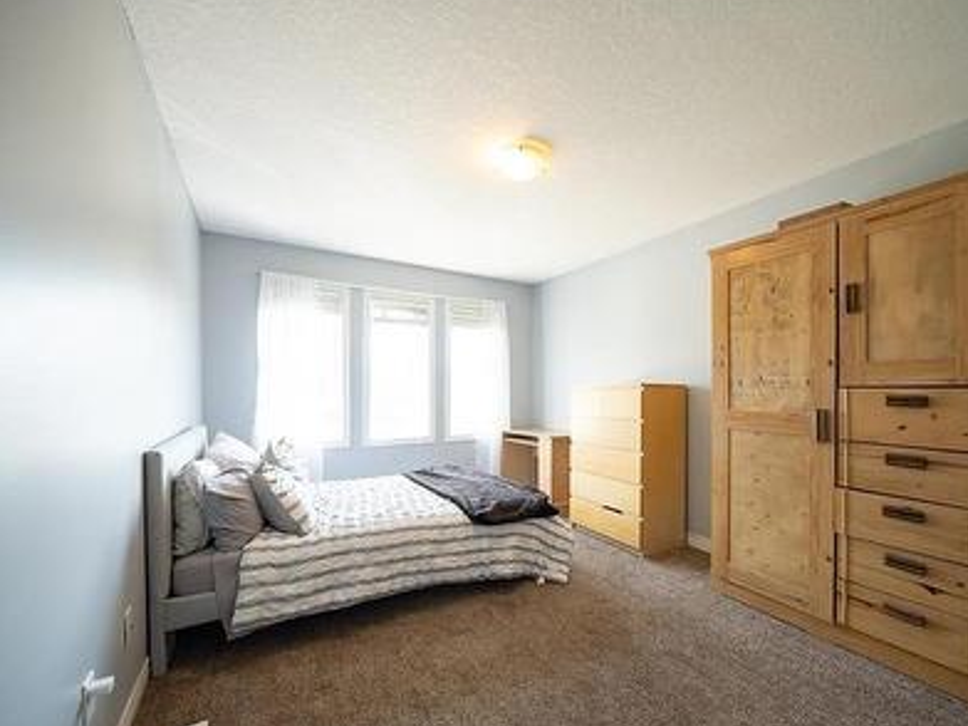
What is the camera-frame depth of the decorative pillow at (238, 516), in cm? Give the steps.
Edges: (234, 472), (234, 549)
True size across the view ≈ 35.4 cm
Size in the image = 549 − 472 = 77 px
Focal length ≈ 430 px
Depth = focal length × true size / size in the image = 430 × 35.4 / 77 = 197.7 cm
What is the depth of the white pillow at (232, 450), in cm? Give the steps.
Edges: (208, 443), (255, 469)
True size across the view ≈ 32.6 cm
Size in the image = √((255 − 208)² + (469 − 443)²) = 54 px
Depth = focal length × true size / size in the image = 430 × 32.6 / 54 = 259.6 cm
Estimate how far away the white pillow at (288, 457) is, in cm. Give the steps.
Edges: (262, 454), (309, 474)
True size across the view ≈ 34.0 cm
Size in the image = √((309 − 262)² + (474 − 454)²) = 51 px
Depth = focal length × true size / size in the image = 430 × 34.0 / 51 = 286.7 cm
